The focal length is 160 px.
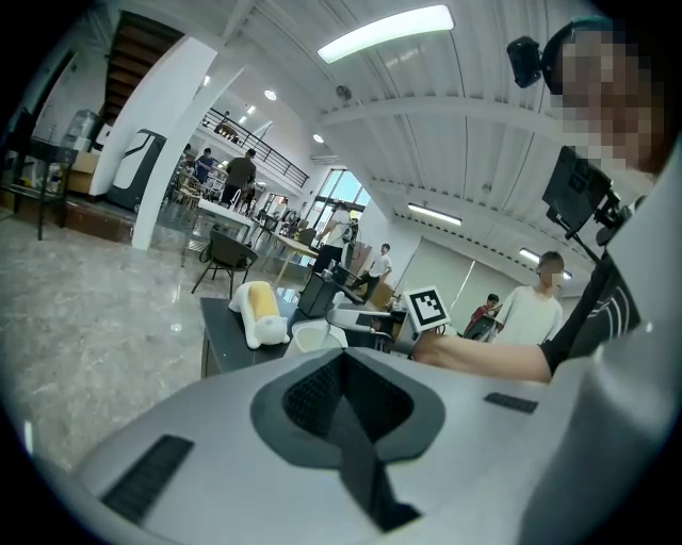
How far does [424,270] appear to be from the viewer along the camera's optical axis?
13.524 feet

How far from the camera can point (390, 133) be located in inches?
69.80

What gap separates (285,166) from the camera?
6.259 m

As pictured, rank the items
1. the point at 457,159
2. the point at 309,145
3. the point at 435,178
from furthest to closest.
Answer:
1. the point at 309,145
2. the point at 435,178
3. the point at 457,159

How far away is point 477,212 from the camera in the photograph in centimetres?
210.4

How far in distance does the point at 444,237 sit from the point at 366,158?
9.403ft

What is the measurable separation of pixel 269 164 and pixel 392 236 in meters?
6.033

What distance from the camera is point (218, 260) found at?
1258 mm

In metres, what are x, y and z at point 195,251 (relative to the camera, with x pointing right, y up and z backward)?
(-1.808, 0.245, -1.582)

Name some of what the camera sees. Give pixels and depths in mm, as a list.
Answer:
- cup [317, 336]: 247 mm

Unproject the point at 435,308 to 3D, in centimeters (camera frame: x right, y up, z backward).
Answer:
(14.6, -5.8, -22.8)

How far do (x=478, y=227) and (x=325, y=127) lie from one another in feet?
11.422

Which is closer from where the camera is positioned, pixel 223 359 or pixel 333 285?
pixel 223 359

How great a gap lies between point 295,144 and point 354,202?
4.254m

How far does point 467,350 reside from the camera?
0.186 m

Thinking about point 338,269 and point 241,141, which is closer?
point 338,269

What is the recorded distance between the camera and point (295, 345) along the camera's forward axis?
0.204 m

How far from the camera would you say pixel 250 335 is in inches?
10.38
